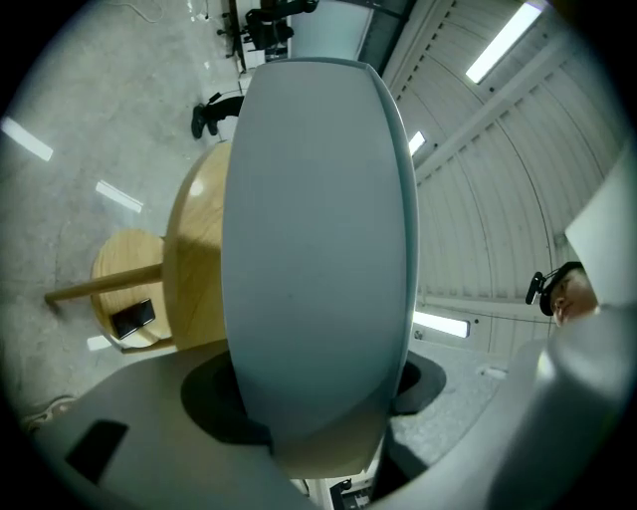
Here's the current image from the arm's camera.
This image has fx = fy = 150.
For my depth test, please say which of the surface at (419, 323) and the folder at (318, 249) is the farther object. the surface at (419, 323)
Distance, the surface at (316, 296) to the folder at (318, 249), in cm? 2.1 cm
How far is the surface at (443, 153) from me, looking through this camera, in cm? 145.1 cm
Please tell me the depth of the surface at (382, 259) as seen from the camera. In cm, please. 6.7 cm
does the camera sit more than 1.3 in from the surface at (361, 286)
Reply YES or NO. YES
